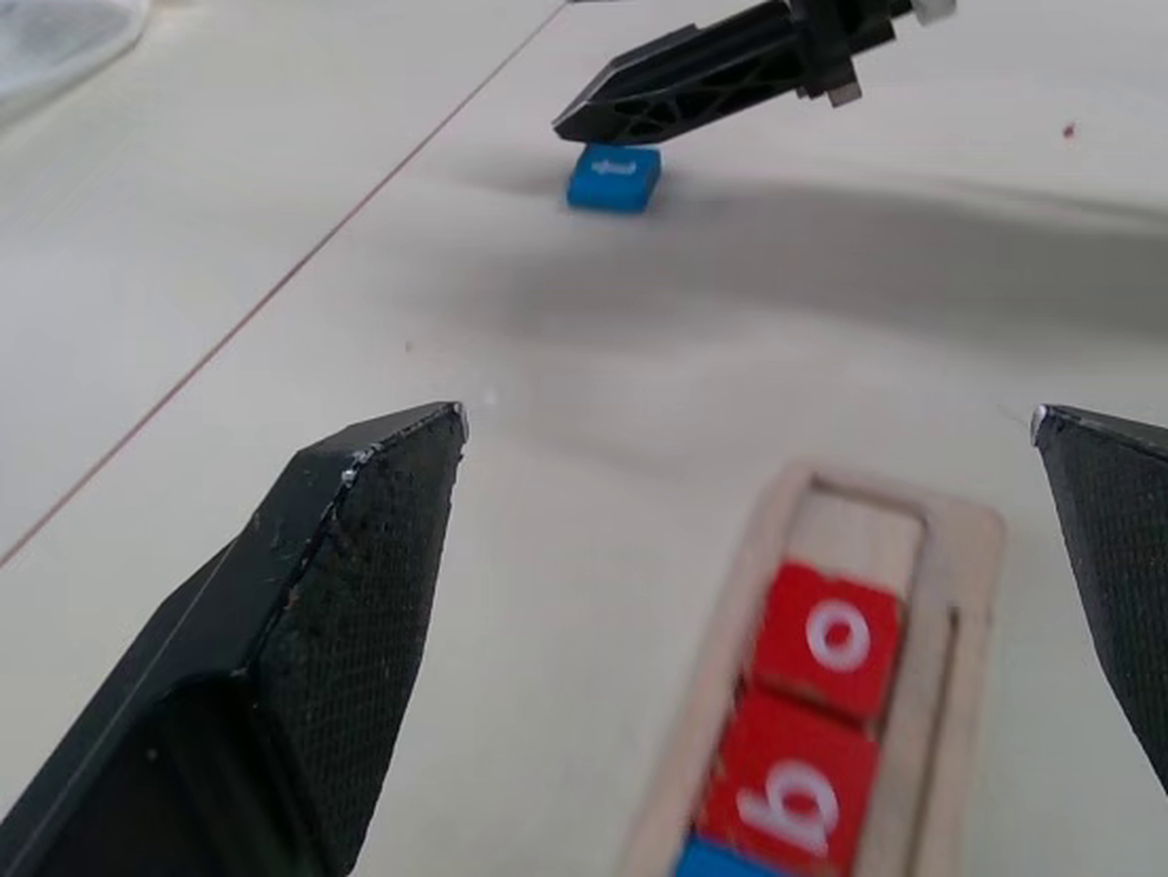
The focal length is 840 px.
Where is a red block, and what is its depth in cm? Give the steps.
Location: (786, 797)
Edges: (717, 759), (862, 817)
Apparent span = sqrt((862 - 717)^2 + (817 - 759)^2) = 156 px
Actual span: about 3.0 cm
Distance from the camera = focal length * actual span / apparent span = 840 * 3.0 / 156 = 16.2 cm
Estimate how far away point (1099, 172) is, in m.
0.31
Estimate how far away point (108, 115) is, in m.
0.39
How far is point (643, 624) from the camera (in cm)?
20.0
